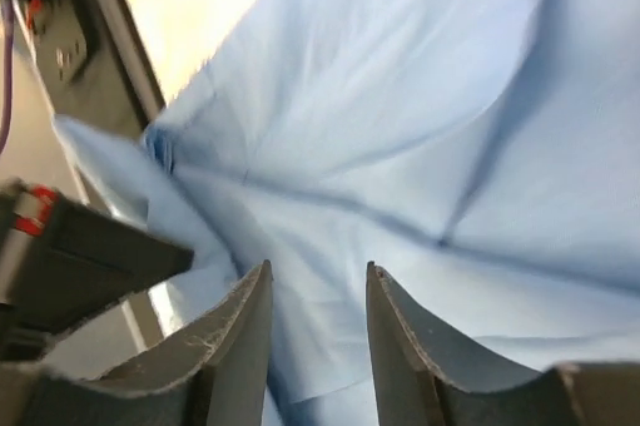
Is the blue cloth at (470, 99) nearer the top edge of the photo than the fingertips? Yes.
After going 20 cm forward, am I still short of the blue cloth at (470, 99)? No.
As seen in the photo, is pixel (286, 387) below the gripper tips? Yes.
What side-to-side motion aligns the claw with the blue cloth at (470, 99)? Right by 6.1 cm.
